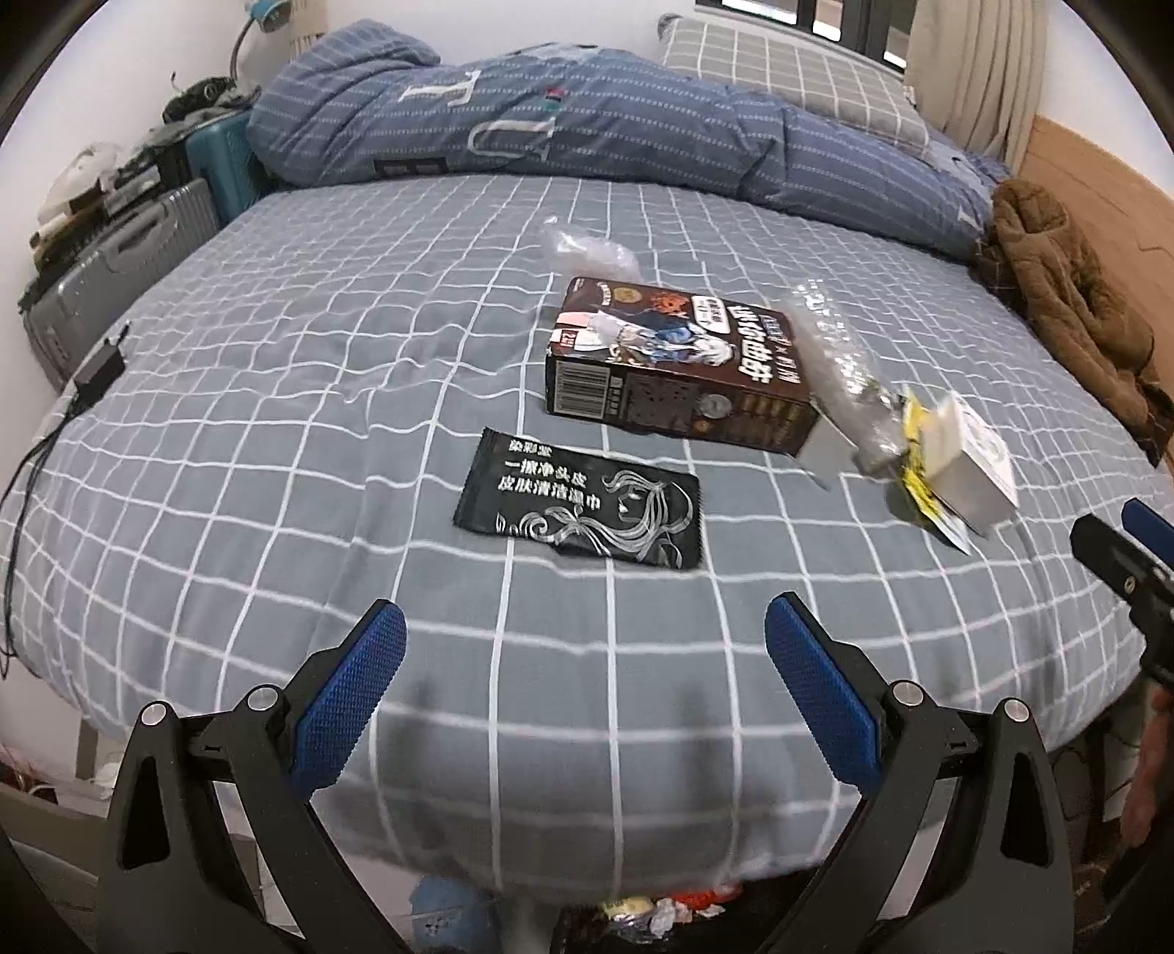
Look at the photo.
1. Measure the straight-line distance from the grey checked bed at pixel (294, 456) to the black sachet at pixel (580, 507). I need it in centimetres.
16.9cm.
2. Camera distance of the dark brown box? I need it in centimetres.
22.8cm.
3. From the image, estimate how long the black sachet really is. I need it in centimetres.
11.9cm.
